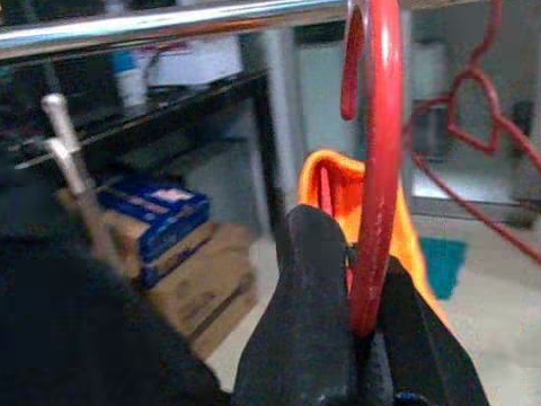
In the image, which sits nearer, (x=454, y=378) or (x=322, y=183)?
(x=454, y=378)

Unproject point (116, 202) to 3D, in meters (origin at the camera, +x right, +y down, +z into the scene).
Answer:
(-0.357, -0.001, 1.100)

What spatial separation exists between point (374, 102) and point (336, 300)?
0.03 m

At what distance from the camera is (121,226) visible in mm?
1026

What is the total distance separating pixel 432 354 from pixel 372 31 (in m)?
0.05

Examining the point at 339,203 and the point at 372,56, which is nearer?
the point at 372,56

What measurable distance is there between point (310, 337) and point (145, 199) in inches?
43.08

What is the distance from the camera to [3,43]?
0.25 metres

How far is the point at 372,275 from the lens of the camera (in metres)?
0.07

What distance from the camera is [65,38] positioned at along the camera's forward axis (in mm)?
252

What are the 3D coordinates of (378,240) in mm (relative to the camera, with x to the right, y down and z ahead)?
(15, 5, 64)

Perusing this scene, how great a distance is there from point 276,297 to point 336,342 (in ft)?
0.05

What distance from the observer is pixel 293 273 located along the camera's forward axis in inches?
2.95

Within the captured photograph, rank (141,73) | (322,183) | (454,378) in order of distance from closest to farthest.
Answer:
(454,378), (322,183), (141,73)

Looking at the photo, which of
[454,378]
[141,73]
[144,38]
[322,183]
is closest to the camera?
[454,378]

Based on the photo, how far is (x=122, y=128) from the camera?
98.5 centimetres

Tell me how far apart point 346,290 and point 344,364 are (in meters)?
0.01

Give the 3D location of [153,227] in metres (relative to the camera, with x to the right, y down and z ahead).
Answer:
(-0.253, 0.053, 1.024)

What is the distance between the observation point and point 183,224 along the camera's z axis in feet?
3.56

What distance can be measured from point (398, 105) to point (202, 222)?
3.629 ft

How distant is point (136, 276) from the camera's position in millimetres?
1028

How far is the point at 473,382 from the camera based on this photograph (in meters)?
0.06
